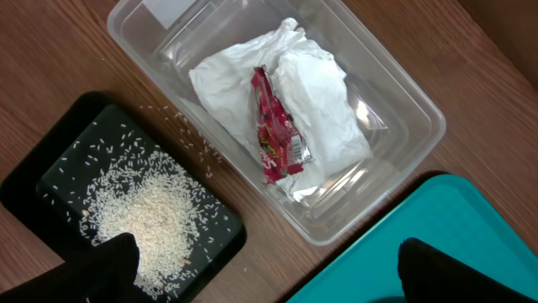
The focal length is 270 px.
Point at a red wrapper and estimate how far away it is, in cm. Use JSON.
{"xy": [282, 146], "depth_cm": 32.1}
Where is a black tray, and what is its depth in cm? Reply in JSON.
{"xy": [30, 180], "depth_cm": 35.6}
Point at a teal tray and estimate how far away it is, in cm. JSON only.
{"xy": [447, 215], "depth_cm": 37.6}
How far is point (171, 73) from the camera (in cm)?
36.1
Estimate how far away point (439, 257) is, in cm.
7.6
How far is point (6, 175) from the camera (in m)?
0.364
